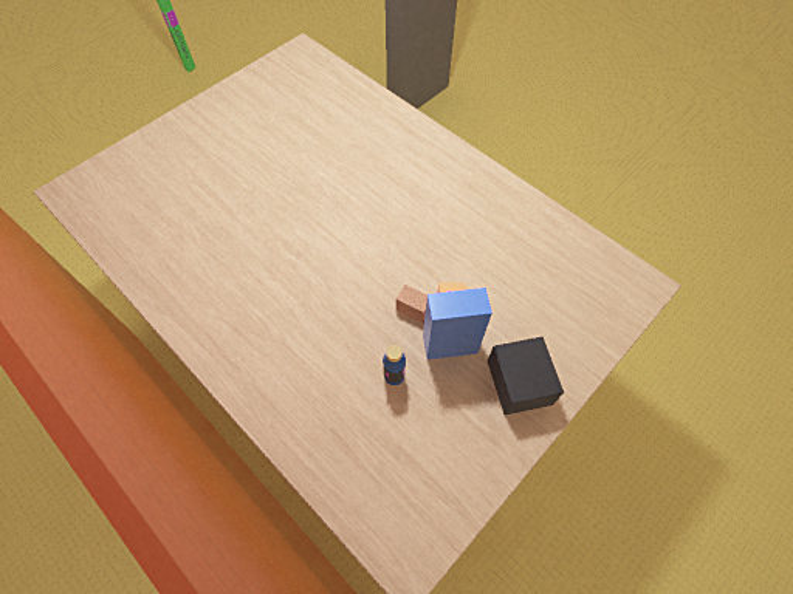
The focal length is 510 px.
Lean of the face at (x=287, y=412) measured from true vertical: 90 degrees
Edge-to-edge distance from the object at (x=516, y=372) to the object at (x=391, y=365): 178 mm
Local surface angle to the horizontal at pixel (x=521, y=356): 0 degrees
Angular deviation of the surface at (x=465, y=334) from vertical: 0 degrees
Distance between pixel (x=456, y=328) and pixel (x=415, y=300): 159 mm
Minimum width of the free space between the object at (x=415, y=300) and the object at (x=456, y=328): 32 mm
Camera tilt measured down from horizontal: 61 degrees
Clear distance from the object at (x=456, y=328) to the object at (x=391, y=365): 55 mm
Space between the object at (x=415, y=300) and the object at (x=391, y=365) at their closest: 115 mm
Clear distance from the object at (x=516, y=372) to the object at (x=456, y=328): 25 mm
